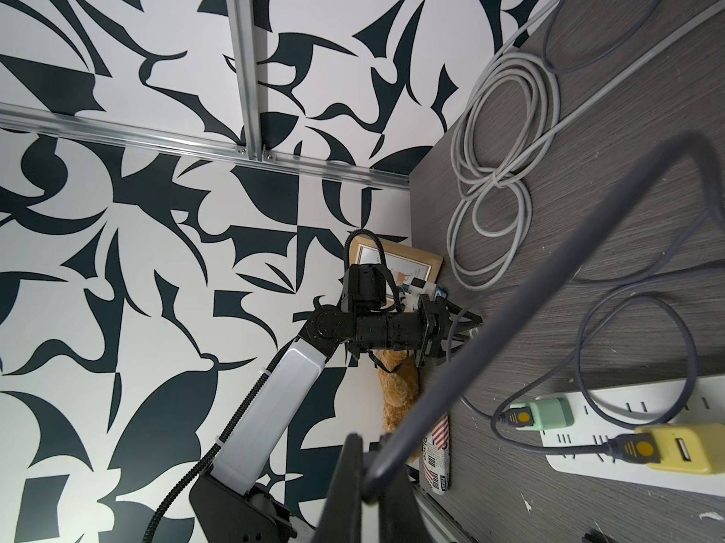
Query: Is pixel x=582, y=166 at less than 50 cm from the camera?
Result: Yes
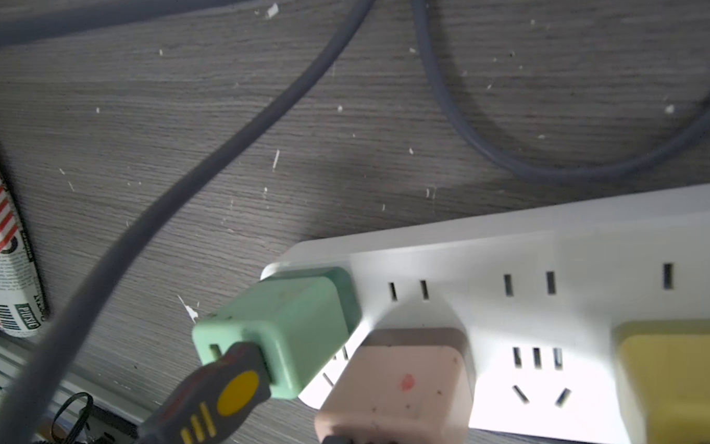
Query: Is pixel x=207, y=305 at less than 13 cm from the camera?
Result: No
